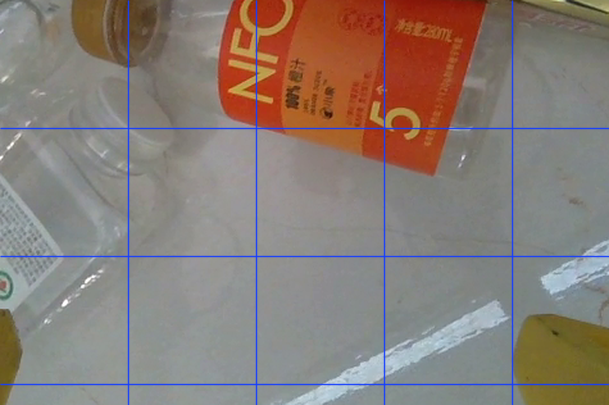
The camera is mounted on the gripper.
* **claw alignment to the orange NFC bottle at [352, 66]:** right by 2.5 centimetres, up by 2.9 centimetres
